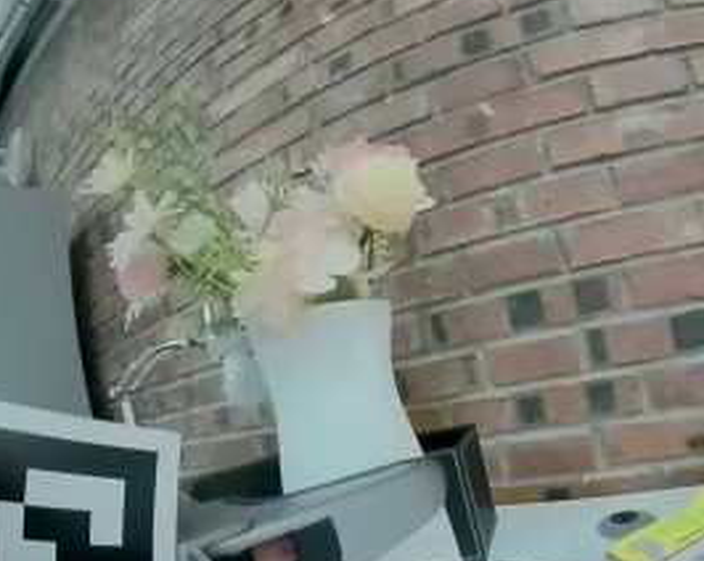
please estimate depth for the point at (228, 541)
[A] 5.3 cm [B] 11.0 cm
[B]
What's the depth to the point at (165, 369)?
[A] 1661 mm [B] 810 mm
[B]
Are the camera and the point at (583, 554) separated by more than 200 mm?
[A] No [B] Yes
[B]
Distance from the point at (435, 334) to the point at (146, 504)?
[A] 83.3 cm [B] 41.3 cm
[B]
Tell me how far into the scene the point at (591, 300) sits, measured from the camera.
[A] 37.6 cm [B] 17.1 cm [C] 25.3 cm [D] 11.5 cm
[A]
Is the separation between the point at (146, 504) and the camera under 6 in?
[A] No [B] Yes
[B]
